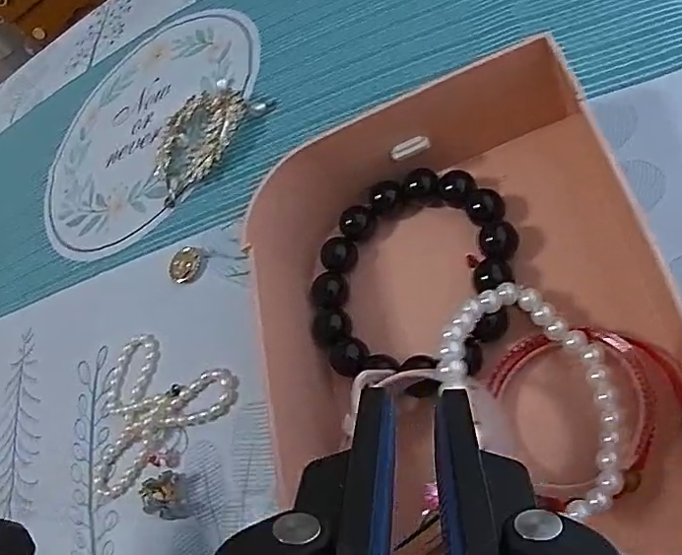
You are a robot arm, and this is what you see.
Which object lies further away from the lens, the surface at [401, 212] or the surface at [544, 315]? the surface at [401, 212]
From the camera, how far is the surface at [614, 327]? roughly 18.9 centimeters
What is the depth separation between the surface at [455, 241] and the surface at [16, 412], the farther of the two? roughly 11.2 centimeters
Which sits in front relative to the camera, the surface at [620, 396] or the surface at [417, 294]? the surface at [620, 396]
